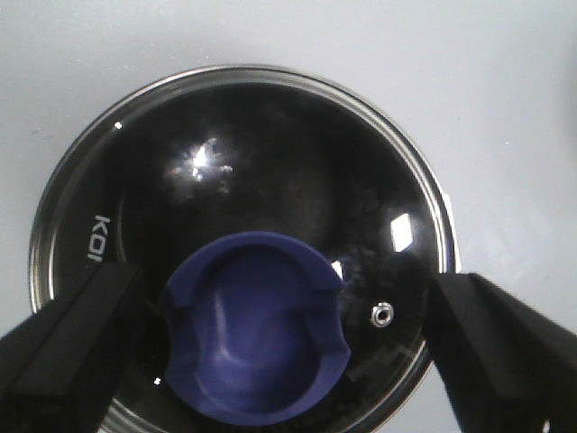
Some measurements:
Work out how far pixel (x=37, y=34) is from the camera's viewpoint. Approximately 23.8 centimeters.
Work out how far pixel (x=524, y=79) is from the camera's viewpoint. Approximately 27.4 centimeters.
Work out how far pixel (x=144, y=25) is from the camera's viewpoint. Approximately 24.4 centimeters.
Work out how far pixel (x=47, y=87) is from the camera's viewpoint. Approximately 24.2 centimeters.
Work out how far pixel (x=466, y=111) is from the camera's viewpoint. Approximately 27.3 centimeters.
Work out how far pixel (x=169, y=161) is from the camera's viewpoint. Approximately 16.4 centimeters.
